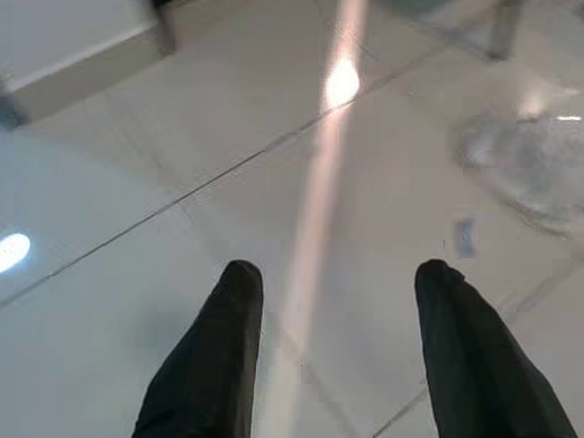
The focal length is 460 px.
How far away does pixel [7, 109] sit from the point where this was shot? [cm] 93.5
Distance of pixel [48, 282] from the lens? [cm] 82.9
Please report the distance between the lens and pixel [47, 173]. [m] 0.909
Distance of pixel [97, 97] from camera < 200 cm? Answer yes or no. Yes.
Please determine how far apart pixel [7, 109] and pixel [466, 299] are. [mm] 1077
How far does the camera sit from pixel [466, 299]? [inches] 3.3
